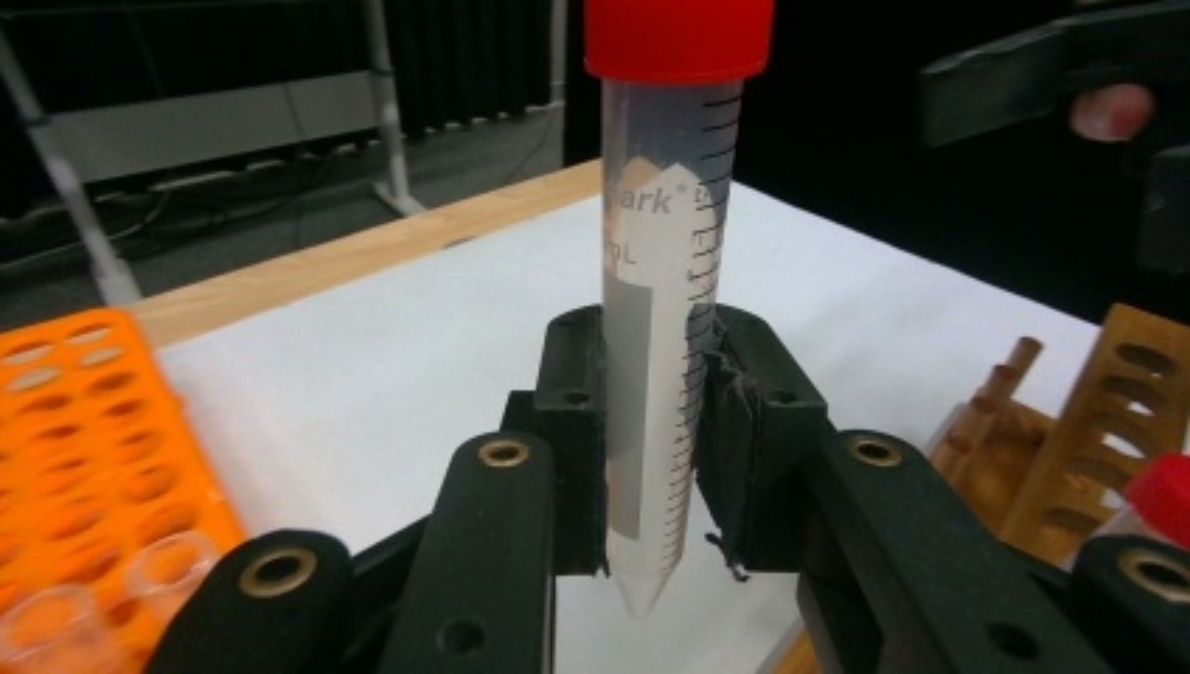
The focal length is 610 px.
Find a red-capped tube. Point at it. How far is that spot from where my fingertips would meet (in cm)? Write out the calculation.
Where the fingertips would meet: pixel (646, 378), depth ~ 11.4 cm
Red-capped tube: pixel (658, 40), depth ~ 6.1 cm
Ahead = object depth - fingertip depth = 6.1 - 11.4 = -5.3 cm
Right of the fingertips ~ -0.3 cm
Down from the fingertips ~ -3.7 cm
Total distance = sqrt(ahead**2 + right**2 + down**2) = sqrt((-5.3)**2 + (-0.3)**2 + (-3.7)**2) = 6.5 cm
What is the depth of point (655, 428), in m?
0.090
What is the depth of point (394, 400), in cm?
32.4
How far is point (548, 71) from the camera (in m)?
2.535
